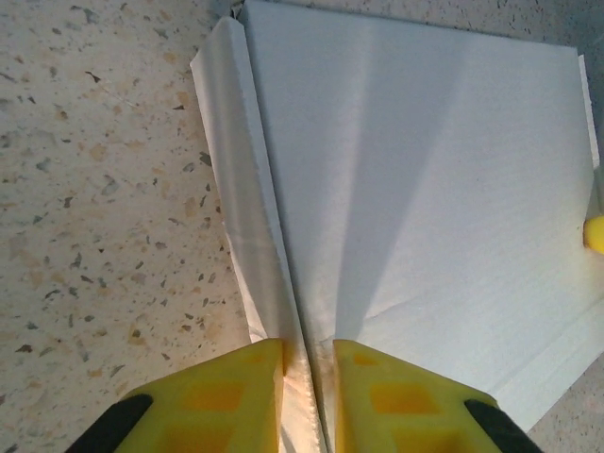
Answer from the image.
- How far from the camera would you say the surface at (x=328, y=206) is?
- 10.1 centimeters.
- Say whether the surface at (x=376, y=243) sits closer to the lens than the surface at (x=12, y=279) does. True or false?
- False.
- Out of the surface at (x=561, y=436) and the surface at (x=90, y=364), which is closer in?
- The surface at (x=90, y=364).
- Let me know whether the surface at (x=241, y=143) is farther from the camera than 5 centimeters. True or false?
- True.
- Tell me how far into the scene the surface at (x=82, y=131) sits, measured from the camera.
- 9.0 centimeters.
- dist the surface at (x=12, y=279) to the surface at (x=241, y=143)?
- 6.0 centimeters.
